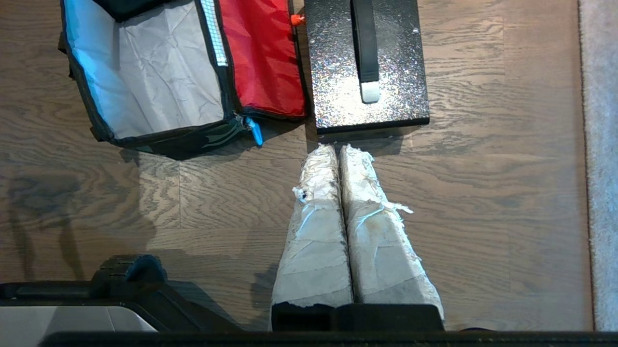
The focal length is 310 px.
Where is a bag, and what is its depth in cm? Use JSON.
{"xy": [185, 64], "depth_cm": 57.6}
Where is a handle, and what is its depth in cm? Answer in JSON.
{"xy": [363, 25], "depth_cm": 40.6}
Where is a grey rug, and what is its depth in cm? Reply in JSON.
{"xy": [601, 155], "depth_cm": 54.4}
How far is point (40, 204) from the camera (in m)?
0.581
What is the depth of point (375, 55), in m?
0.409
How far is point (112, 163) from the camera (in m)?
0.579
